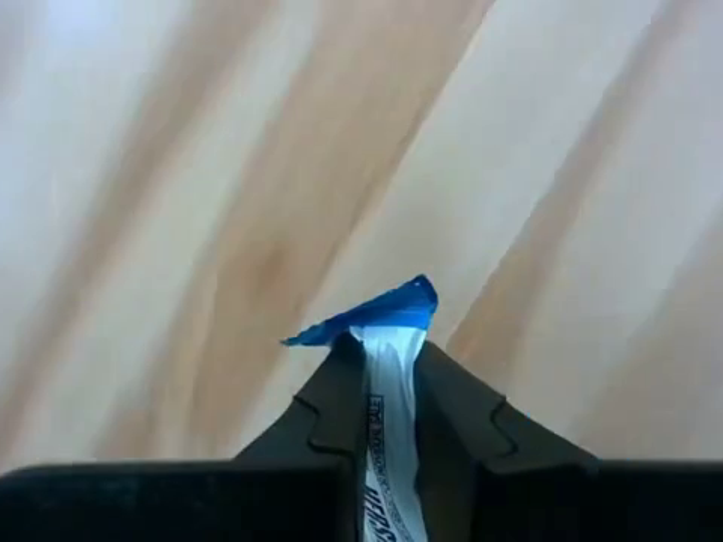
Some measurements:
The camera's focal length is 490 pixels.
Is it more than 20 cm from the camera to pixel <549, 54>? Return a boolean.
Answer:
False
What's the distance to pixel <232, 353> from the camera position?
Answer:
Approximately 16.4 cm.
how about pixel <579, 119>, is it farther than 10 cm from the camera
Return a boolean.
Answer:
True
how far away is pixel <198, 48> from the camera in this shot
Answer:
Approximately 15.6 cm.
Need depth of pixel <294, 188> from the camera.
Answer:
Approximately 15.7 cm.
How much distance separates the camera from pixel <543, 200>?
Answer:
Approximately 15.1 cm.
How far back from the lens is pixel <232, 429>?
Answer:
Approximately 16.7 cm.
